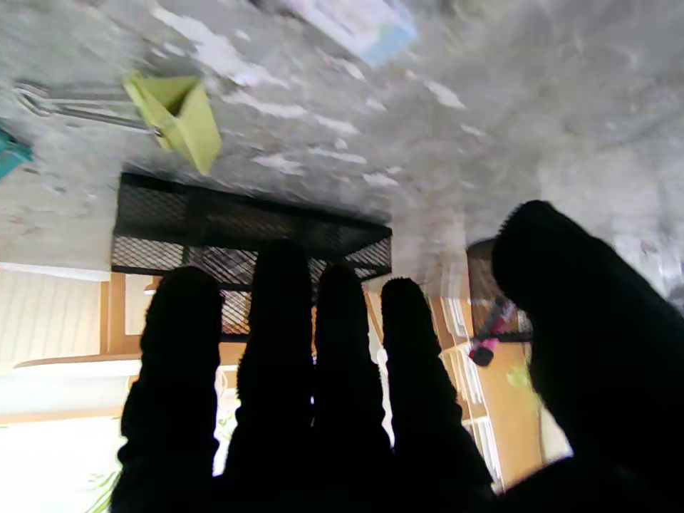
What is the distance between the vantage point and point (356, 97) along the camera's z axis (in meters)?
0.175

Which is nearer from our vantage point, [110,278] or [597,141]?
[597,141]

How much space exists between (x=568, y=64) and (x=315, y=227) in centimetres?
20.6

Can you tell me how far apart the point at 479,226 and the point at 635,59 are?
0.199 meters

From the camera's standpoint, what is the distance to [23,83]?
16.8 cm

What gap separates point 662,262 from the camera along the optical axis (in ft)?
1.530

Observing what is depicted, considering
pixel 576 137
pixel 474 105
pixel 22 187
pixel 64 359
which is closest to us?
pixel 474 105

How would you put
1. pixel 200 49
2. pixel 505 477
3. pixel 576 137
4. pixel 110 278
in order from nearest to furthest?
pixel 200 49
pixel 576 137
pixel 110 278
pixel 505 477

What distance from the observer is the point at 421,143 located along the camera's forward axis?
8.33 inches

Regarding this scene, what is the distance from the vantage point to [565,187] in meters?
0.262

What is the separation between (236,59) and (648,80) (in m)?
0.172

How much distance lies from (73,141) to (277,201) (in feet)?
0.407

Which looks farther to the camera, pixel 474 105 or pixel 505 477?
pixel 505 477

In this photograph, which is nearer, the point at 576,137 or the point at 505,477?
the point at 576,137

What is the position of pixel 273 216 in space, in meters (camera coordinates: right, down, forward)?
(-0.051, -0.030, 0.296)

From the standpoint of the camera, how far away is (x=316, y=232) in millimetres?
321

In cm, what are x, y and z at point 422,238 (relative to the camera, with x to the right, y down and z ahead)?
(8.0, -1.8, 37.7)

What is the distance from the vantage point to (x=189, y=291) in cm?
10.1

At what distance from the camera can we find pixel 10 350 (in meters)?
0.443

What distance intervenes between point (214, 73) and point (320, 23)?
51 mm

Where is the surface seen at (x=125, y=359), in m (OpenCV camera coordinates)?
(-0.258, 0.123, 0.477)

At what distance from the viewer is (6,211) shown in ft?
1.016

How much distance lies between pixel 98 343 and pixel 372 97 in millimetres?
463
